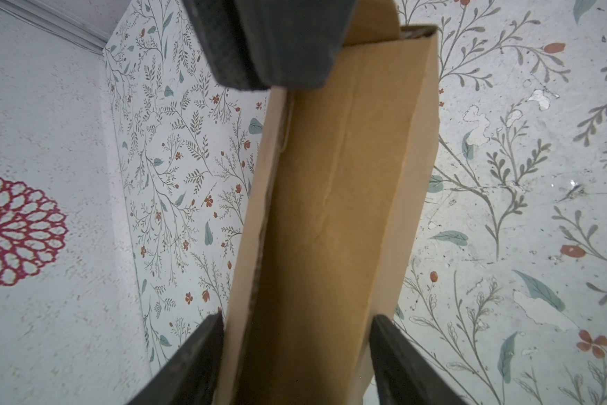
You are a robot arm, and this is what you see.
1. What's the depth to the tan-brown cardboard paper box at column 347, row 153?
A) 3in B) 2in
A
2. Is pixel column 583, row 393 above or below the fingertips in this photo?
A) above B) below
B
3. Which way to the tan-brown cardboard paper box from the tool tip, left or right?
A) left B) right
B
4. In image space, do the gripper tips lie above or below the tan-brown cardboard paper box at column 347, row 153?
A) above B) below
B
